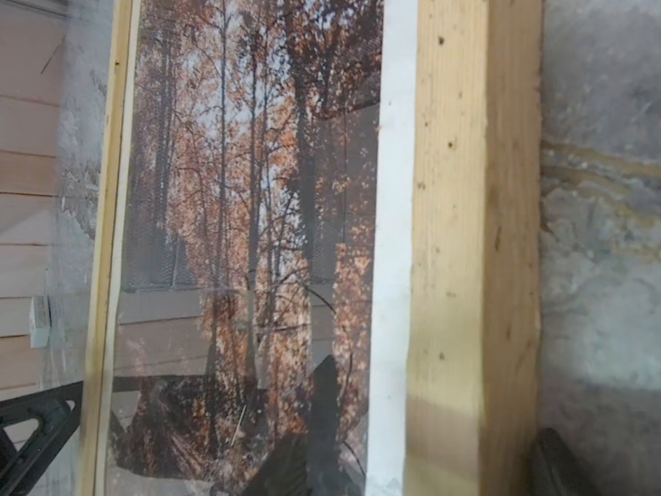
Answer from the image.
<question>how far between the spot at pixel column 510, row 245 and the spot at pixel column 215, row 18
Report lengths in mm. Return JSON.</question>
<answer>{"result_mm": 191}</answer>
<question>What's the straight distance from the spot at pixel column 534, row 89 over to the spot at pixel column 45, row 442 (mm)? Return JSON.</question>
<answer>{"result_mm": 339}</answer>
<question>What's the spatial distance between the spot at pixel column 72, row 238 and the spot at pixel column 557, row 157 (mm)? Return JSON.</question>
<answer>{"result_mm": 560}</answer>
<question>i need the depth for the spot at pixel column 557, row 157
Report lengths in mm. Return JSON.</question>
<answer>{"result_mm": 92}</answer>
<question>What's the range from the camera to the spot at pixel column 215, row 18 (mm)? Return JSON.</question>
<answer>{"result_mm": 227}</answer>
<question>which is deeper the spot at pixel column 340, row 109 or the spot at pixel column 45, row 442
Return JSON.</question>
<answer>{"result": "spot at pixel column 45, row 442"}</answer>
